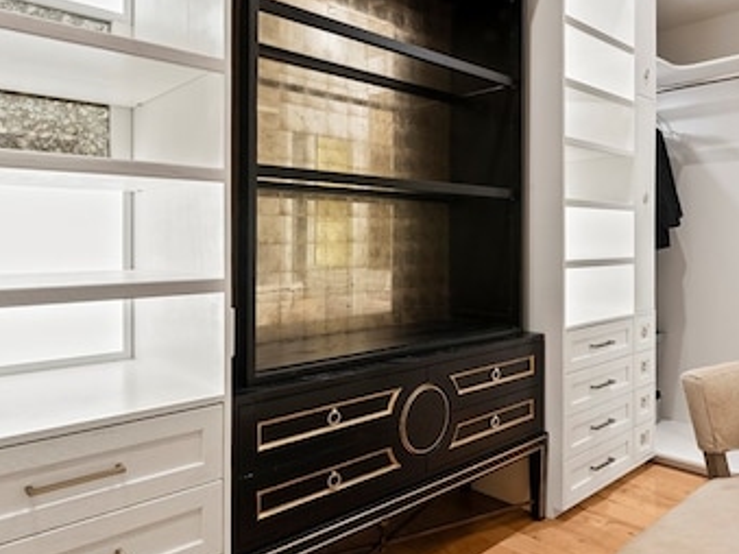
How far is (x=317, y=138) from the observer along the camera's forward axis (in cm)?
222

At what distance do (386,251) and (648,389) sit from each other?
1.48m

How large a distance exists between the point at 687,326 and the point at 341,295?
216 centimetres

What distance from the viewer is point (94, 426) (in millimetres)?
1220

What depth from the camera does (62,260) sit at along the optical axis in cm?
157

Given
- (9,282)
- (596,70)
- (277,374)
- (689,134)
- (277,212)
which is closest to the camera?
(9,282)

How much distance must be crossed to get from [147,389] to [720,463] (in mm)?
1512

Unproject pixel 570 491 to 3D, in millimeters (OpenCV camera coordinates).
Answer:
(812, 853, 2445)

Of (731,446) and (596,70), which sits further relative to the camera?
(596,70)

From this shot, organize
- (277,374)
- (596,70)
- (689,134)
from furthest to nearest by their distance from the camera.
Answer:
1. (689,134)
2. (596,70)
3. (277,374)

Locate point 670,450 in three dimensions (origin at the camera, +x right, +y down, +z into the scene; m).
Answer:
(1.51, 0.85, 3.01)

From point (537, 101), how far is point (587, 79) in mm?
424

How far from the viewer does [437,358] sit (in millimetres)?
1970

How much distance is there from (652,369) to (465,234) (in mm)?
1183

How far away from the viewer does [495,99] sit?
7.92 feet

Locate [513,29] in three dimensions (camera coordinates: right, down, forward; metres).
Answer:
(0.59, -1.01, 2.31)

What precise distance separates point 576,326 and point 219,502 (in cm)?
158

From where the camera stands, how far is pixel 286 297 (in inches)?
86.1

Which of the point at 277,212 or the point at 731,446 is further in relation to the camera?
the point at 277,212

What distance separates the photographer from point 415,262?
2593mm

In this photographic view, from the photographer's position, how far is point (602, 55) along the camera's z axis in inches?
102

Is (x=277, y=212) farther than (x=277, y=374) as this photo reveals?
Yes

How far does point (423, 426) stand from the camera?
195cm
